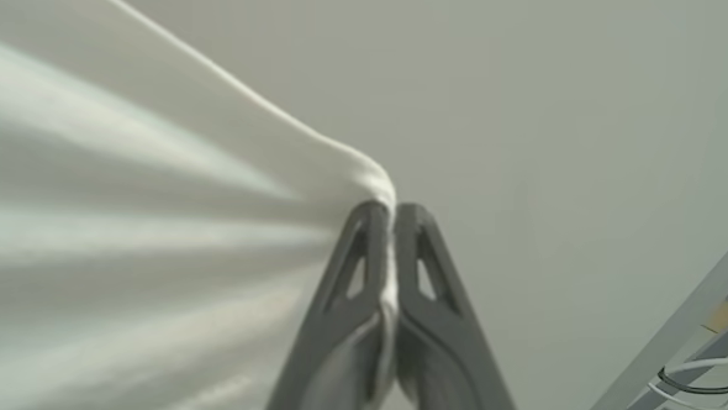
| the spot at pixel (373, 120) camera range (millimeters) | 410 |
| the spot at pixel (682, 257) camera range (millimeters) | 444 |
| the spot at pixel (660, 300) camera range (millimeters) | 460 |
